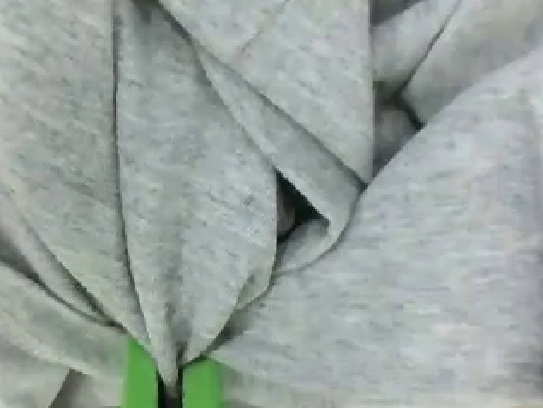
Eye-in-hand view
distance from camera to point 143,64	11.0 cm
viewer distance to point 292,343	12.8 cm
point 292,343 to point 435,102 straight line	5.7 cm
